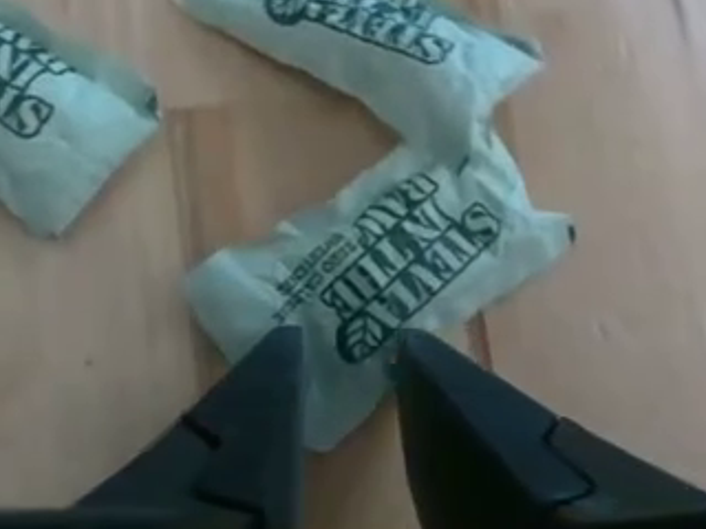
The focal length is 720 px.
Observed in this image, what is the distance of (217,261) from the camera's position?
0.11 meters

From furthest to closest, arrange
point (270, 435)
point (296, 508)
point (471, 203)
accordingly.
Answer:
point (471, 203) → point (296, 508) → point (270, 435)

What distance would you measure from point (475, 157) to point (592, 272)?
0.03m

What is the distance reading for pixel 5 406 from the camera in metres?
0.10

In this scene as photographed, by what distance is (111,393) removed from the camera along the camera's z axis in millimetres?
104

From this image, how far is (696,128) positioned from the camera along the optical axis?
0.14 metres

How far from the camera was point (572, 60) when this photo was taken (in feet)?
0.44

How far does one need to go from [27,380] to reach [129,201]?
0.03m

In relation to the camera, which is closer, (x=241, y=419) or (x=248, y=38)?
(x=241, y=419)

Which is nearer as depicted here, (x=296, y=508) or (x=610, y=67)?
(x=296, y=508)

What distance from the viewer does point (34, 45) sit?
10.8cm

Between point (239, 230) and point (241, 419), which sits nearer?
point (241, 419)

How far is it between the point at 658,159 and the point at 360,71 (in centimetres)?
5.6

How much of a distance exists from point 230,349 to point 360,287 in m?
0.02

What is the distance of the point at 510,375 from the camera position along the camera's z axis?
0.381ft

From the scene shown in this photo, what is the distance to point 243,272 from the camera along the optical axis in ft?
0.35

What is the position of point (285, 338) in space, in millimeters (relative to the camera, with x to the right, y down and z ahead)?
(-10, 10, 102)

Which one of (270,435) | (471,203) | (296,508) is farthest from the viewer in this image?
(471,203)

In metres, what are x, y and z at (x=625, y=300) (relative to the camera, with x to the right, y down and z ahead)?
(0.045, 0.006, 0.123)

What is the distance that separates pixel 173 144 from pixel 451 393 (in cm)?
6.2

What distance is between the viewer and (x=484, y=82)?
120mm

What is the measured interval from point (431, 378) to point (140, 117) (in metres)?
0.06

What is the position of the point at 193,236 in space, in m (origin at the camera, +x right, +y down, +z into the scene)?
(-0.025, -0.004, 0.112)
